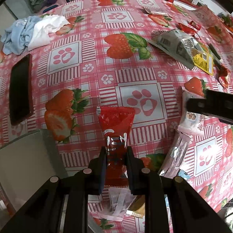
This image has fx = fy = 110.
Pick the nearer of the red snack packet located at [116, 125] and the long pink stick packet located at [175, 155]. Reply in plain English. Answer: Between the long pink stick packet located at [175, 155] and the red snack packet located at [116, 125], the nearer to the camera turns out to be the red snack packet.
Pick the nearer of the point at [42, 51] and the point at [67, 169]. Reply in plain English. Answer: Between the point at [67, 169] and the point at [42, 51], the nearer to the camera turns out to be the point at [67, 169].
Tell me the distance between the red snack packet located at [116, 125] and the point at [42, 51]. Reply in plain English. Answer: The straight-line distance between the red snack packet located at [116, 125] and the point at [42, 51] is 25.9 centimeters.
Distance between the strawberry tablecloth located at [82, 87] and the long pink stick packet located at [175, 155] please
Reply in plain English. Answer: The straight-line distance between the strawberry tablecloth located at [82, 87] and the long pink stick packet located at [175, 155] is 19.1 centimeters.
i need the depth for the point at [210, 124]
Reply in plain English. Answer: The point at [210, 124] is at a depth of 17.3 centimeters.
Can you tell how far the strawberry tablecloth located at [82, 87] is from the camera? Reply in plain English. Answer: The distance between the lens and the strawberry tablecloth located at [82, 87] is 17.5 centimeters.
